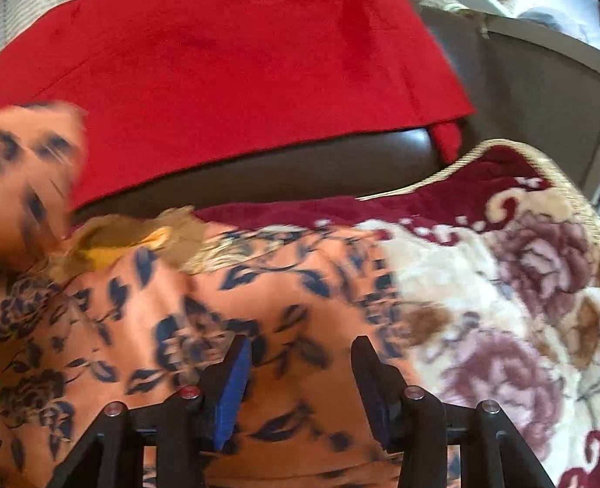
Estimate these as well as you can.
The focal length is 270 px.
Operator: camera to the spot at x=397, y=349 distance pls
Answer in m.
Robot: 0.15 m
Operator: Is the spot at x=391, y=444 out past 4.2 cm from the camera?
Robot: Yes
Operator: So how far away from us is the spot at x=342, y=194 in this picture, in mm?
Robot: 325 mm
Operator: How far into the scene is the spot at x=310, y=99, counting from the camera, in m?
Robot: 0.29 m
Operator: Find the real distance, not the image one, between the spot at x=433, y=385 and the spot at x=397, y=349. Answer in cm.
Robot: 4 cm
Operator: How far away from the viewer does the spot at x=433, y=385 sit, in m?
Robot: 0.14 m
